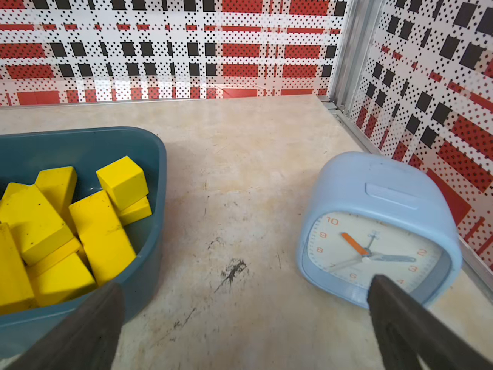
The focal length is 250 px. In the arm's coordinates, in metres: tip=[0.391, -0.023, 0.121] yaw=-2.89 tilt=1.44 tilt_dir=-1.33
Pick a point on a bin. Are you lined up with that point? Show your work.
Bin: pixel (129, 139)
Going straight down, the gripper lands: below the picture
Error right in the picture ≈ -0.109 m
Error up in the picture ≈ 0.157 m
Picture right, in the arm's axes = (cos(yaw), sin(yaw)) = (cos(-2.89), sin(-2.89)) = (-0.969, -0.249)
Picture up, in the arm's axes = (-sin(yaw), cos(yaw)) = (0.249, -0.969)
Move = error right · picture right + error up · picture up = -0.109 · (-0.969, -0.249) + 0.157 · (0.249, -0.969) = (0.145, -0.125) m
New position = tip + move = (0.391, -0.023) + (0.145, -0.125) = (0.536, -0.148) m
Length of the move = √(0.145² + (-0.125)²) = 0.191 m
Lined up (within 0.02 m)? 0.191 ≥ 0.02, so no
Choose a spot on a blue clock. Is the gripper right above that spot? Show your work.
Blue clock: pixel (377, 206)
Going straight down, the gripper lands: below the picture
Error right in the picture ≈ 0.079 m
Error up in the picture ≈ 0.057 m
Picture right, in the arm's axes = (cos(yaw), sin(yaw)) = (cos(-2.89), sin(-2.89)) = (-0.969, -0.249)
Picture up, in the arm's axes = (-sin(yaw), cos(yaw)) = (0.249, -0.969)
Move = error right · picture right + error up · picture up = 0.079 · (-0.969, -0.249) + 0.057 · (0.249, -0.969) = (-0.062, -0.075) m
New position = tip + move = (0.391, -0.023) + (-0.062, -0.075) = (0.329, -0.098) m
Length of the move = √((-0.062)² + (-0.075)²) = 0.097 m
Lined up (within 0.02 m)? 0.097 ≥ 0.02, so no
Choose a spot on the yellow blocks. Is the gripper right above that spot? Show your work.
Yellow blocks: pixel (32, 218)
Going straight down, the gripper lands: below the picture
Error right in the picture ≈ -0.160 m
Error up in the picture ≈ 0.082 m
Picture right, in the arm's axes = (cos(yaw), sin(yaw)) = (cos(-2.89), sin(-2.89)) = (-0.969, -0.249)
Picture up, in the arm's axes = (-sin(yaw), cos(yaw)) = (0.249, -0.969)
Move = error right · picture right + error up · picture up = -0.160 · (-0.969, -0.249) + 0.082 · (0.249, -0.969) = (0.175, -0.040) m
New position = tip + move = (0.391, -0.023) + (0.175, -0.040) = (0.566, -0.063) m
Length of the move = √(0.175² + (-0.040)²) = 0.180 m
Lined up (within 0.02 m)? 0.180 ≥ 0.02, so no
